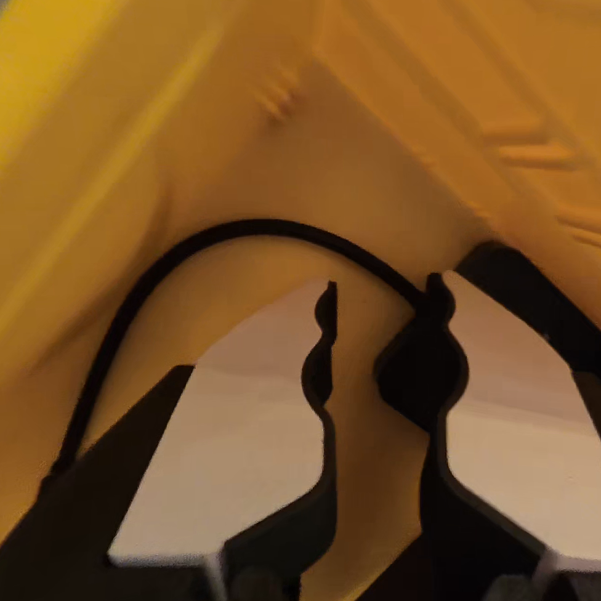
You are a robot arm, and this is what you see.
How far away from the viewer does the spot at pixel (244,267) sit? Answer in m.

Approximately 0.153 meters.

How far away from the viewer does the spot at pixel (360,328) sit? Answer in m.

Approximately 0.159 meters.

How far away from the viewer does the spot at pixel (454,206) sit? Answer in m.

Approximately 0.146 meters.

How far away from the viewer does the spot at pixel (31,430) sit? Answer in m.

Approximately 0.165 meters.

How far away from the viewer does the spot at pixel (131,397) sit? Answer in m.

Approximately 0.166 meters.

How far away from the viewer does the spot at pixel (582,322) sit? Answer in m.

Approximately 0.143 meters.

